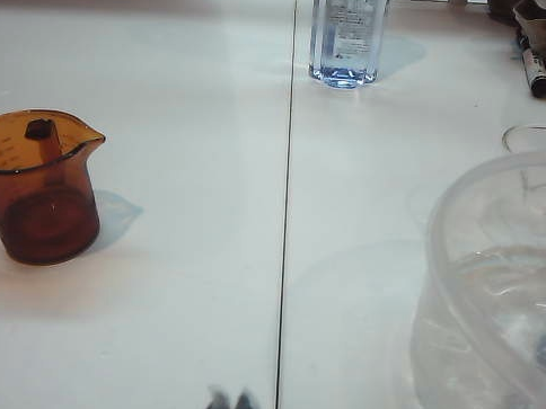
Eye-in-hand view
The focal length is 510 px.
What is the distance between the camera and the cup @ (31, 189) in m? 0.243
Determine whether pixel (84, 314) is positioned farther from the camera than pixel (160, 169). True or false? false
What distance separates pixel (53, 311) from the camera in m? 0.249
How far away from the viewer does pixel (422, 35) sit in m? 0.537
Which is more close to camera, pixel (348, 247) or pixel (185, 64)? pixel (348, 247)
